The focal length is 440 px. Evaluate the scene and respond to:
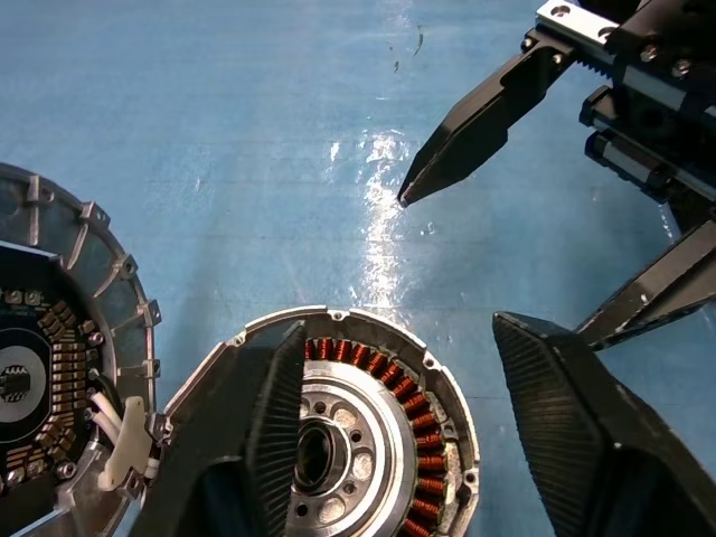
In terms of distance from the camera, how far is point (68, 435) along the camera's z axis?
106 mm

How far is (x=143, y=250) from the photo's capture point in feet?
0.704

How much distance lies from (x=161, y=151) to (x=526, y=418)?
242 millimetres

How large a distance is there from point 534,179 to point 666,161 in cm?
7.1

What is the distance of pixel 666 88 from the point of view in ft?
0.428

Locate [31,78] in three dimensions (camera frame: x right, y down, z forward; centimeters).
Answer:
(-22.3, -13.3, 29.9)

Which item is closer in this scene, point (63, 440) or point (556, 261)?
point (63, 440)

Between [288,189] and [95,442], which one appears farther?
[288,189]

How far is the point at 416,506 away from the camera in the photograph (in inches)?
4.85

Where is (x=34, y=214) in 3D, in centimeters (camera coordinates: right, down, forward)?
(-7.5, -1.3, 10.1)

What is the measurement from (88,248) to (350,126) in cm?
17.0

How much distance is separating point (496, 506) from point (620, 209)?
146mm

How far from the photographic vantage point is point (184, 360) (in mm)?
182

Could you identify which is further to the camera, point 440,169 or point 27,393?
point 440,169

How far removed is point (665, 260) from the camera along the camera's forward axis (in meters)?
0.151

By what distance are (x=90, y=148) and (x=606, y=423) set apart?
0.290 meters

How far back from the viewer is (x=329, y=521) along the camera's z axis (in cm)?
12.1

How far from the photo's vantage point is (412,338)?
142mm

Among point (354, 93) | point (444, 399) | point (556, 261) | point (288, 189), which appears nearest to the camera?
point (444, 399)

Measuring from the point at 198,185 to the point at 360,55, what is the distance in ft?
0.466

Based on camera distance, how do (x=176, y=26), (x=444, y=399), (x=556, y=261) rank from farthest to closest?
(x=176, y=26) → (x=556, y=261) → (x=444, y=399)

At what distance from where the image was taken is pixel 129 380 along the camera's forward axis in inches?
4.95

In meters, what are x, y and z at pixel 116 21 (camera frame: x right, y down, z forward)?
(-0.184, -0.192, 0.334)
